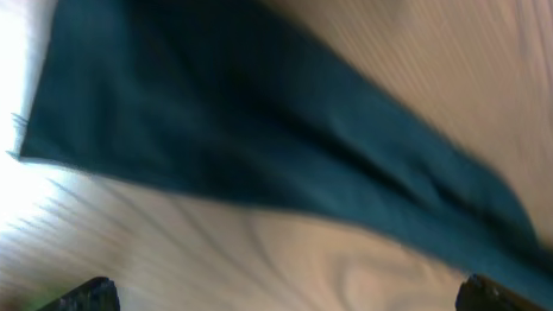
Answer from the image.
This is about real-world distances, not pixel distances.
Please estimate how far point (277, 236) lies from point (345, 56). ~13.3 cm
How far from the camera would you say point (277, 236) is? ~27.8 cm
Depth of point (257, 46) from the viewer? ~21.8 cm
Checking: how far is point (20, 201) from my camera right now? ~20.5 cm
Based on this photo, what's the distance between point (257, 46) and point (80, 186)? ~12.4 cm
